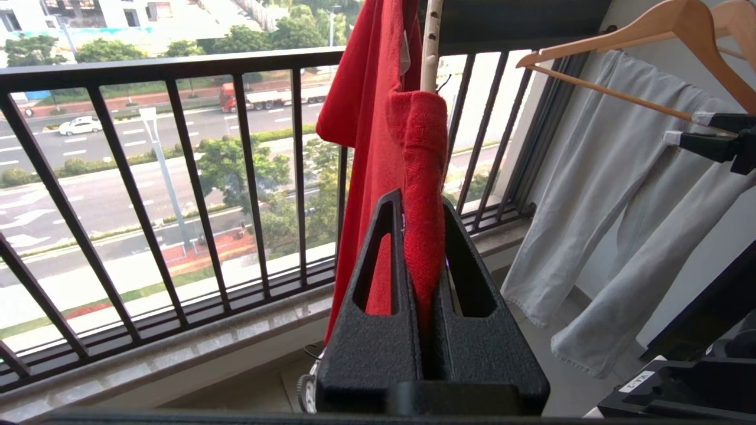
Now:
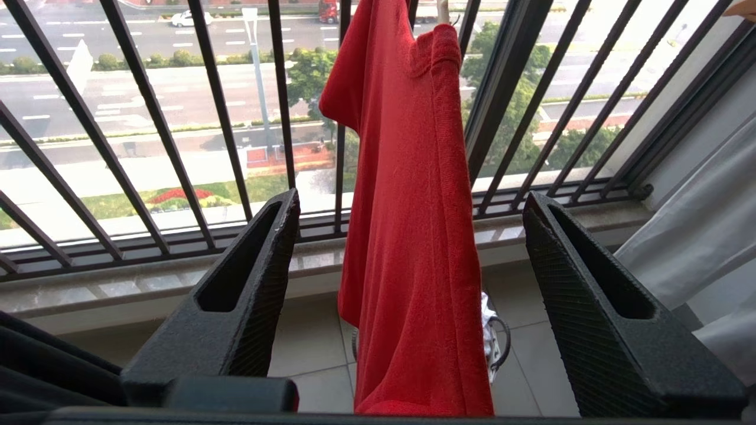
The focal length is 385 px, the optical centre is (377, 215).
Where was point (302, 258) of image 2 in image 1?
[236, 331]
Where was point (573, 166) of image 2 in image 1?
[465, 201]
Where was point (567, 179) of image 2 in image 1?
[464, 211]
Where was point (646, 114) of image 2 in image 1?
[510, 148]
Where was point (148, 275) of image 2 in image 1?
[63, 387]
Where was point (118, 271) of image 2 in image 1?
[26, 390]
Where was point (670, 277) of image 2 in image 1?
[555, 269]
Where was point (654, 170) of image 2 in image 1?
[531, 190]
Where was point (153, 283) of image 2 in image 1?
[71, 393]
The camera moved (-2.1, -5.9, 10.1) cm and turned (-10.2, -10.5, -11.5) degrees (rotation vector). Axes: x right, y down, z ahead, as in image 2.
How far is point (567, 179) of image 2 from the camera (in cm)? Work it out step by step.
In image 1: (464, 211)
Lens distortion: small
Without the rotation = (464, 211) rotated by (10.2, 10.5, 11.5) degrees = (550, 166)
Shift in x = 550 - 567 = -17 px
Pixels from centre = 550 - 377 = 173 px
Depth = (focal length × move right - pixels from centre × move ahead) / shift = (385 × (-2.1) - 173 × 10.1) / (-17) = (-808.5 - 1747.3) / (-17) = -2555.8 / (-17) = 150.3 cm
